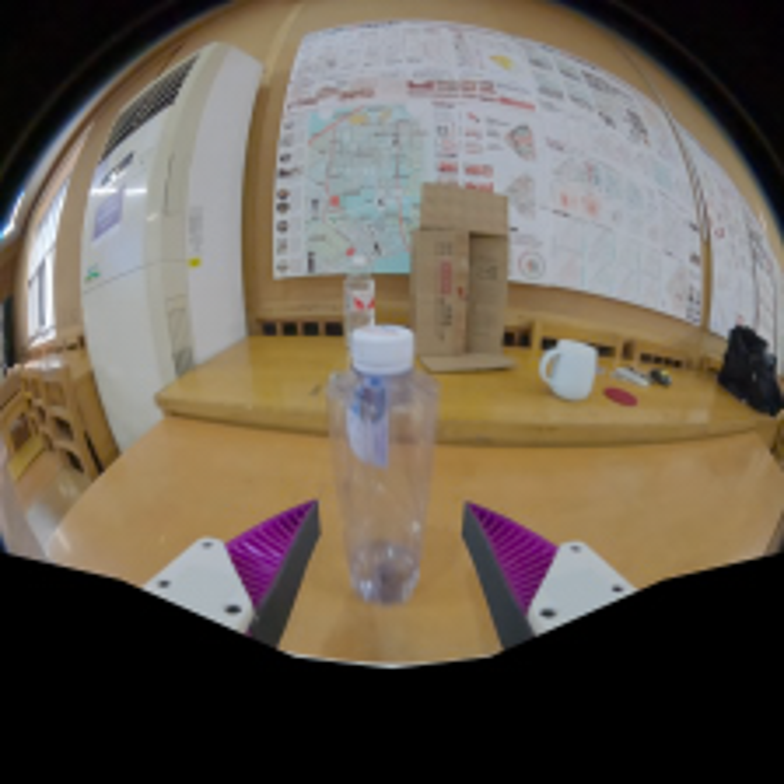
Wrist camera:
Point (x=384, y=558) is 8.2 cm above the table.
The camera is 26.3 cm above the table.
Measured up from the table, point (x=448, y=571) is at 0.0 cm.
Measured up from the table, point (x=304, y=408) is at 4.7 cm.
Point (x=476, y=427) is 3.4 cm above the table.
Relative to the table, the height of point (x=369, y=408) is 19.8 cm.
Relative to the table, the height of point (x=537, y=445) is 0.0 cm.
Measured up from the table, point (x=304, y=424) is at 2.1 cm.
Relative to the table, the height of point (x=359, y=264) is 26.2 cm.
